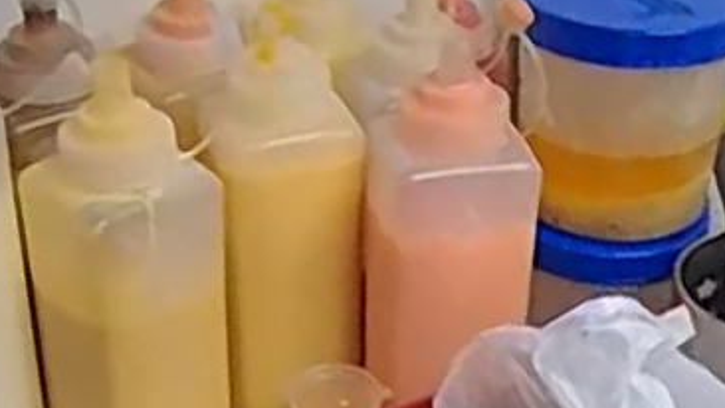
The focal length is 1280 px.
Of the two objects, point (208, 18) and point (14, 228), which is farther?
point (208, 18)

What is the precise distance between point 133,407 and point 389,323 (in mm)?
149

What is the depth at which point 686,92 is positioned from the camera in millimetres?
662

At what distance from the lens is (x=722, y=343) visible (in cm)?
60.1

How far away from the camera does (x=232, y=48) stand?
2.331 ft

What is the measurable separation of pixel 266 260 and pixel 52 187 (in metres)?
0.127

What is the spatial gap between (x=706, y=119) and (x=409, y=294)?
181mm

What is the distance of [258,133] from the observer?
64.5 centimetres

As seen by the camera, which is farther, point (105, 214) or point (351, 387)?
point (351, 387)

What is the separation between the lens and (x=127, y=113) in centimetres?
62.3

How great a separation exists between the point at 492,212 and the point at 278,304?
12.8 cm

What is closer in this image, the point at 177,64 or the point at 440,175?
the point at 440,175

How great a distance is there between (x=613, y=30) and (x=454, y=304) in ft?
0.548

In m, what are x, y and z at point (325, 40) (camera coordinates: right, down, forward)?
(-0.022, -0.099, 0.781)

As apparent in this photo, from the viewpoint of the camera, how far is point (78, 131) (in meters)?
0.622

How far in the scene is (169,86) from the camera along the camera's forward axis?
2.338 ft

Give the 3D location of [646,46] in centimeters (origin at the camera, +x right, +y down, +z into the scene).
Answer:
(14.2, -7.8, 64.3)

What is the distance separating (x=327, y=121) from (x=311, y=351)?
0.430ft

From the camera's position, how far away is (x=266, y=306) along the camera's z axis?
0.689m

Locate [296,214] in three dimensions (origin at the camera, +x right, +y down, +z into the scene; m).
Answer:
(-0.035, 0.006, 0.675)

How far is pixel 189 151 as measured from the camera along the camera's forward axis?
0.630 metres
